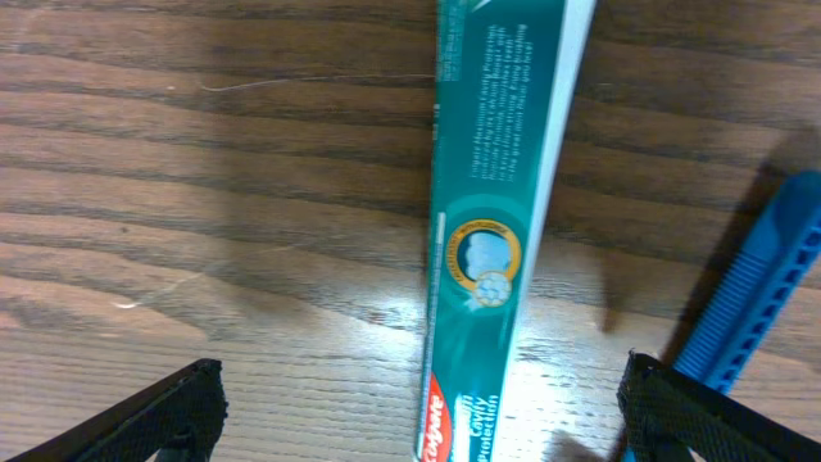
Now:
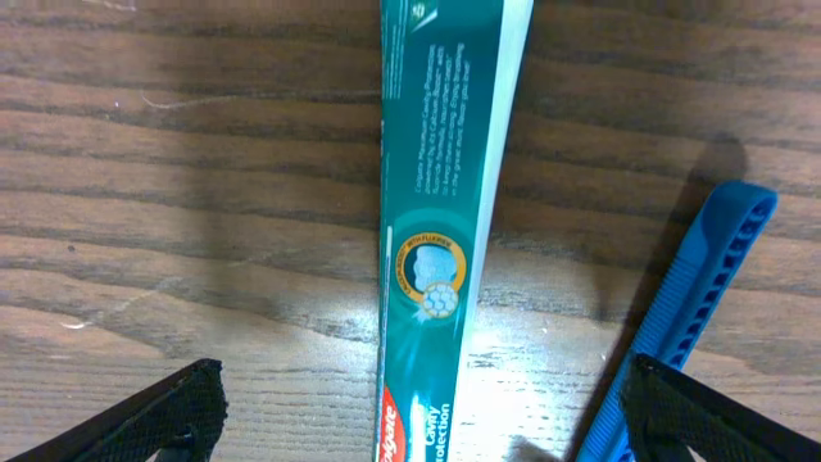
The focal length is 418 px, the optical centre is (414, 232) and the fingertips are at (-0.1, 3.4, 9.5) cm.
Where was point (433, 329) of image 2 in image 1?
[484, 318]
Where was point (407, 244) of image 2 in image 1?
[460, 231]
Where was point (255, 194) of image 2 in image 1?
[303, 178]
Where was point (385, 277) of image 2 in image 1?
[435, 265]
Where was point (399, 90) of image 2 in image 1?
[456, 72]
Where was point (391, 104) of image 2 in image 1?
[447, 87]
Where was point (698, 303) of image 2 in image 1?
[765, 300]
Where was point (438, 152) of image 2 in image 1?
[495, 136]
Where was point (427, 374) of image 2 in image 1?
[476, 364]
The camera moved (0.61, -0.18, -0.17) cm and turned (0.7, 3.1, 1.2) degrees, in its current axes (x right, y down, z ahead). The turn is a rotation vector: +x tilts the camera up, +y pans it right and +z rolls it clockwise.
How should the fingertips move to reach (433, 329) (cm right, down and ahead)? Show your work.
Match in image 1: (484, 318)
Lens distortion: small
Corrected for the turn = (484, 318) rotated by (-0.7, -3.1, -1.2) degrees = (463, 321)
Disparity in x = 463 - 433 = 30 px
Pixels from centre = 463 - 414 = 49 px
Depth = (focal length · move right - pixels from centre · move ahead) / disparity = (418 · 0.61 - 49 · (-0.17)) / 30 = (254.98 - (-8.33)) / 30 = 263.31 / 30 = 8.8 cm
Right of the camera = (x - centre x) · depth / focal length = (433 - 414) · 8.8 / 418 = 0.4 cm
Down from the camera = (y - centre y) · depth / focal length = (329 - 232) · 8.8 / 418 = 2.0 cm
From the fingertips = (right, down, depth) - fingertips = (0.4, 2.0, 8.8) - (-0.1, 3.4, 9.5) = (0.5, -1.4, -0.7) cm
Is that point where the fingertips would close? maybe
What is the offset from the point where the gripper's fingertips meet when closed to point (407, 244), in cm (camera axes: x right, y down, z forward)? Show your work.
Match in image 1: (460, 231)
Lens distortion: small
Corrected for the turn = (460, 231) rotated by (-0.7, -3.1, -1.2) degrees = (437, 235)
Disparity in x = 437 - 407 = 30 px
Pixels from centre = 437 - 414 = 23 px
Depth = (focal length · move right - pixels from centre · move ahead) / disparity = (418 · 0.61 - 23 · (-0.17)) / 30 = (254.98 - (-3.91)) / 30 = 258.89 / 30 = 8.6 cm
Right of the camera = (x - centre x) · depth / focal length = (407 - 414) · 8.6 / 418 = -0.1 cm
Down from the camera = (y - centre y) · depth / focal length = (244 - 232) · 8.6 / 418 = 0.2 cm
From the fingertips = (right, down, depth) - fingertips = (-0.1, 0.2, 8.6) - (-0.1, 3.4, 9.5) = (0.0, -3.2, -0.9) cm
Is that point where the fingertips would close? no
